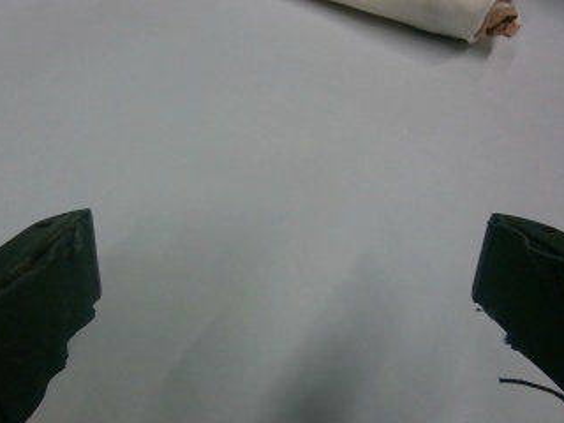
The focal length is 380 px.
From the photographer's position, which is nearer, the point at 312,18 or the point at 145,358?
the point at 145,358

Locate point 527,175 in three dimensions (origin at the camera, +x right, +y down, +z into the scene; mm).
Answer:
(117, -17, 192)

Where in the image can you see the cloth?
(422, 14)

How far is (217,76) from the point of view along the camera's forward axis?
0.678 feet

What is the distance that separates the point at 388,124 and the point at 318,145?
42 millimetres

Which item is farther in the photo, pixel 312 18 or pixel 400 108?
pixel 312 18

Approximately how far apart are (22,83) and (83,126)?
4.9cm

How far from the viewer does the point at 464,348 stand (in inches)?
5.50

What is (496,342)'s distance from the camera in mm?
143

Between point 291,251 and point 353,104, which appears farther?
point 353,104

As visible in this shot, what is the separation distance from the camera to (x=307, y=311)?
0.139 meters

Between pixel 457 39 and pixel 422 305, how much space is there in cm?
19.3

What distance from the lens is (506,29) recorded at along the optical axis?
0.787 ft

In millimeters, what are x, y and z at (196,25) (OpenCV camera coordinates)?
(-53, -116, 233)

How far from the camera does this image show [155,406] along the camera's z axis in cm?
11.4

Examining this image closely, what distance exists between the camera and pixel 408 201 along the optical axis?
174mm

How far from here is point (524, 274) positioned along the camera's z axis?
0.079m

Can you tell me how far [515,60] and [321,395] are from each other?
0.782 ft
